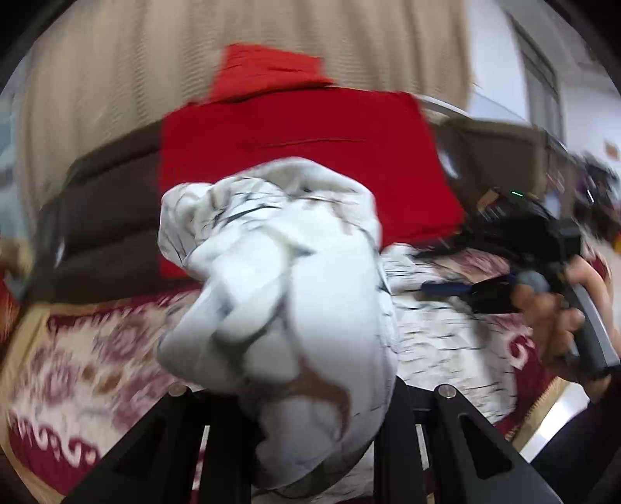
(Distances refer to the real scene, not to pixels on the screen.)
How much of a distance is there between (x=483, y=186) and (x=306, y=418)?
3.297 ft

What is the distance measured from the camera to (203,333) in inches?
2.46

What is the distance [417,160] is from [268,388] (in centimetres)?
72.4

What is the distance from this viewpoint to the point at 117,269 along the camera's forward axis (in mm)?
433

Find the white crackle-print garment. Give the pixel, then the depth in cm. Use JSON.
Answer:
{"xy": [280, 294], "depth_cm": 6.5}

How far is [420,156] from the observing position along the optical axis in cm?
60.9

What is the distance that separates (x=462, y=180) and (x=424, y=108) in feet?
1.060

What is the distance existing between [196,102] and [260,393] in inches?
35.57

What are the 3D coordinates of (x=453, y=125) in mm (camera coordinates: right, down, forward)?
(640, -635, 787)

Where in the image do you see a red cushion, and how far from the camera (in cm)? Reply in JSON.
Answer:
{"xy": [294, 151], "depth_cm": 54.7}

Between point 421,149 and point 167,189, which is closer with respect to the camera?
point 167,189

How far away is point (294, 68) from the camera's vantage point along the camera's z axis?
58.4cm

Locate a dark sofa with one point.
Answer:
[97, 216]

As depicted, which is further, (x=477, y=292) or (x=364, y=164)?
(x=364, y=164)

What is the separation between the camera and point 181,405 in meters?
0.063

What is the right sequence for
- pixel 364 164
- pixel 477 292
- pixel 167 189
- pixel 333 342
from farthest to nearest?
1. pixel 364 164
2. pixel 167 189
3. pixel 477 292
4. pixel 333 342

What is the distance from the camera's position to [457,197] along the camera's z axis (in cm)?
65.2

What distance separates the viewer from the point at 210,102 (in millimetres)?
526

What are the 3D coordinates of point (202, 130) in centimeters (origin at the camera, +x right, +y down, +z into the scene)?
(-28.5, -35.7, 50.5)

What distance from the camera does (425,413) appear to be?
66 millimetres
